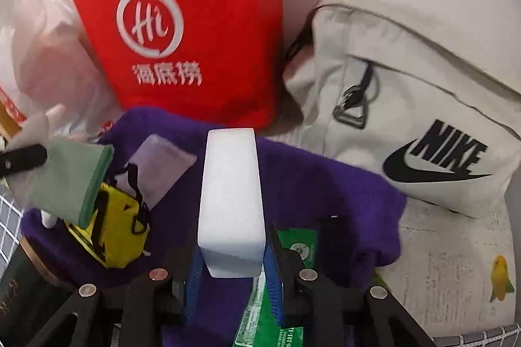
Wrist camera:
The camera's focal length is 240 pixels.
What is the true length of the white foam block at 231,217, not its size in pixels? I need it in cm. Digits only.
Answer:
8.7
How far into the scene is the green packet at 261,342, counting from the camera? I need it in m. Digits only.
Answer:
0.147
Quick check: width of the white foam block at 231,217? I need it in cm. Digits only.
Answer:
2.9
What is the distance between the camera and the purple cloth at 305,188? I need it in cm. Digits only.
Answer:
22.9
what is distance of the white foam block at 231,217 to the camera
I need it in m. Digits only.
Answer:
0.105
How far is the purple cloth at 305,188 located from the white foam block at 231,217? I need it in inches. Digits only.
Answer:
5.7
